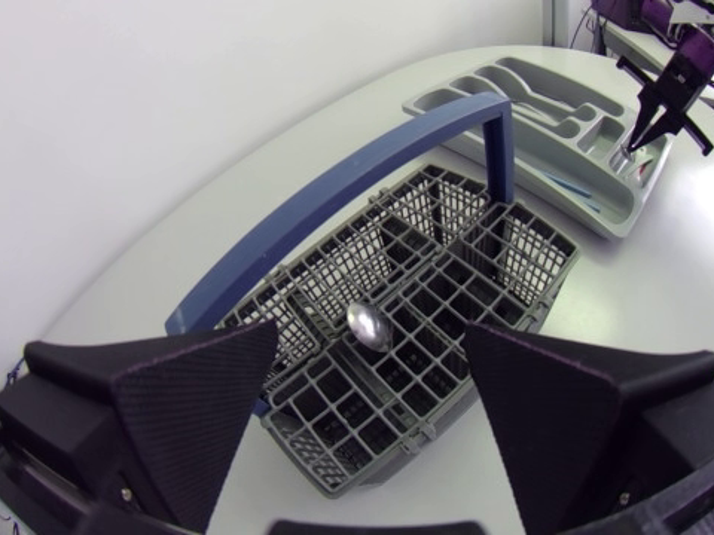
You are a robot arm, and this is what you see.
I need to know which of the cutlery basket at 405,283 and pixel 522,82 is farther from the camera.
Pixel 522,82

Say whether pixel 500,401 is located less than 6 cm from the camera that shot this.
No

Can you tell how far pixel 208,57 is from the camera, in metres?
0.448 m

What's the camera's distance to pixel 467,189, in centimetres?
25.3 cm

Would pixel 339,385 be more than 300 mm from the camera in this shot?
No

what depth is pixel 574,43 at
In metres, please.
0.948 m

